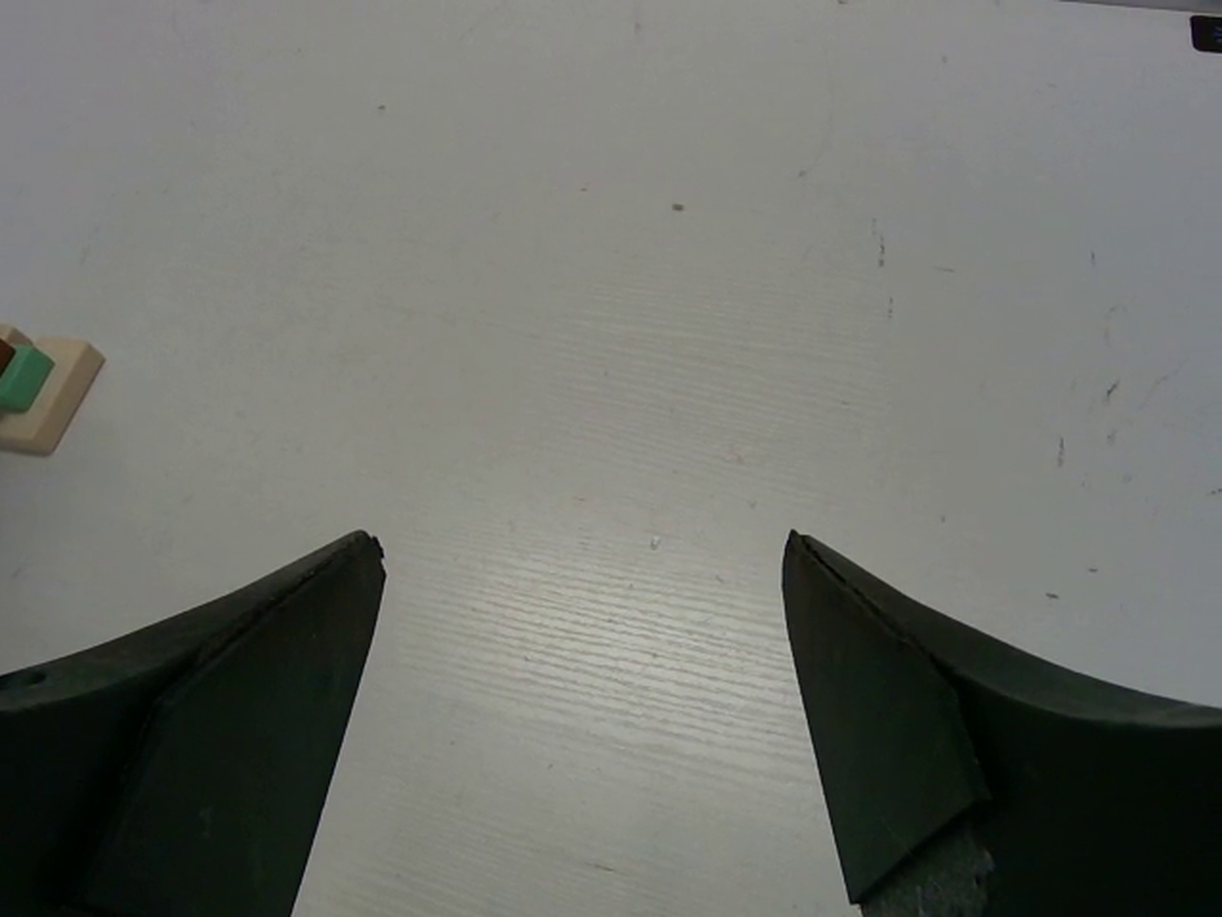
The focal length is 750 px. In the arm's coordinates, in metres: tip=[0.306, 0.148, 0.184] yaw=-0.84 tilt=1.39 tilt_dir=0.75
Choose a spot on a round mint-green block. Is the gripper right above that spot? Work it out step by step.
Round mint-green block: at (27, 371)
Spot straight below the gripper: (633, 714)
Offset right in the picture ≈ -0.298 m
Offset up in the picture ≈ 0.160 m
Picture right, in the arm's axes = (cos(yaw), sin(yaw)) = (cos(-0.84), sin(-0.84)) = (0.667, -0.745)
Picture up, in the arm's axes = (-sin(yaw), cos(yaw)) = (0.745, 0.667)
Move = offset right * picture right + offset up * picture up = -0.298 * (0.667, -0.745) + 0.160 * (0.745, 0.667) = (-0.080, 0.329) m
New position = tip + move = (0.306, 0.148) + (-0.080, 0.329) = (0.226, 0.477) m
Distance to move = sqrt((-0.080)^2 + 0.329^2) = 0.339 m
Lined up (within 0.02 m)? 0.339 >= 0.02, so no
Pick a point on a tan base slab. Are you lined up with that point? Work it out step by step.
Tan base slab: at (31, 430)
Spot straight below the gripper: (633, 714)
Offset right in the picture ≈ -0.296 m
Offset up in the picture ≈ 0.133 m
Picture right, in the arm's axes = (cos(yaw), sin(yaw)) = (cos(-0.84), sin(-0.84)) = (0.667, -0.745)
Picture up, in the arm's axes = (-sin(yaw), cos(yaw)) = (0.745, 0.667)
Move = offset right * picture right + offset up * picture up = -0.296 * (0.667, -0.745) + 0.133 * (0.745, 0.667) = (-0.098, 0.309) m
New position = tip + move = (0.306, 0.148) + (-0.098, 0.309) = (0.208, 0.457) m
Distance to move = sqrt((-0.098)^2 + 0.309^2) = 0.324 m
Lined up (within 0.02 m)? 0.324 >= 0.02, so no
